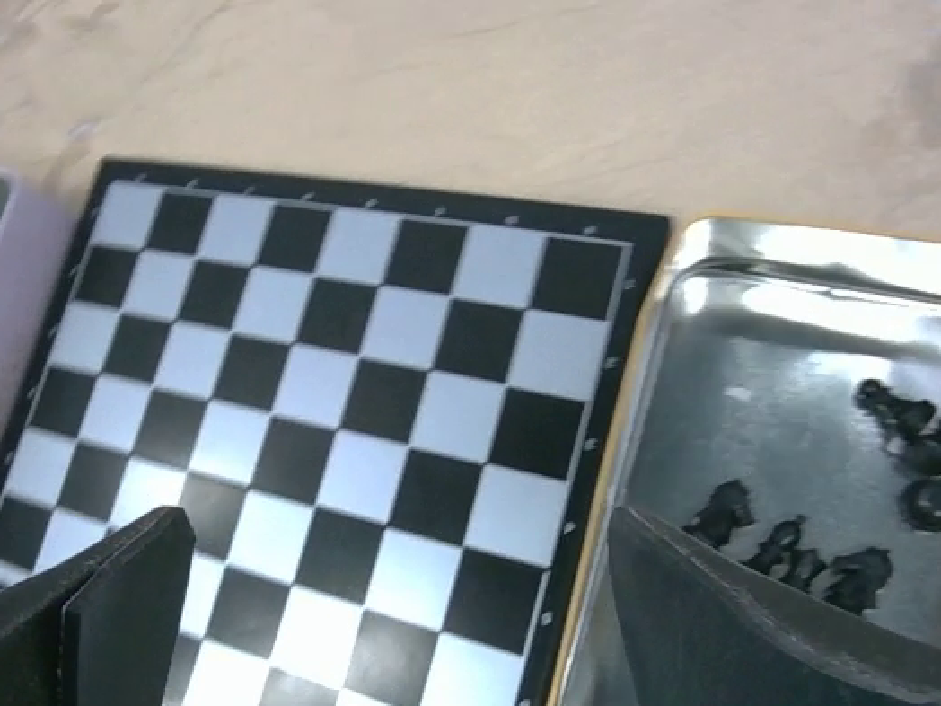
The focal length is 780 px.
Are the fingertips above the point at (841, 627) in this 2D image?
Yes.
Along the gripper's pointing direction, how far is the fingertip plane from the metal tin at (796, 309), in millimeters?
I'd say 135 millimeters.
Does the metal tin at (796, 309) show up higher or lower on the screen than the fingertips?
In the frame, the metal tin at (796, 309) appears higher than the fingertips.
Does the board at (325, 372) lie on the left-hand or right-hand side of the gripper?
Confirmed: left.
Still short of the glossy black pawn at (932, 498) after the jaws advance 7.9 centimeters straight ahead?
no
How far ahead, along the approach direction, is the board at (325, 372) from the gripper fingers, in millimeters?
Approximately 144 millimeters.
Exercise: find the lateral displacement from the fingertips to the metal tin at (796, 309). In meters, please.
It's 0.145 meters to the right.
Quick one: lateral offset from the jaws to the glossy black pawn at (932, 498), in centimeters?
Just about 17.5 centimeters to the right.
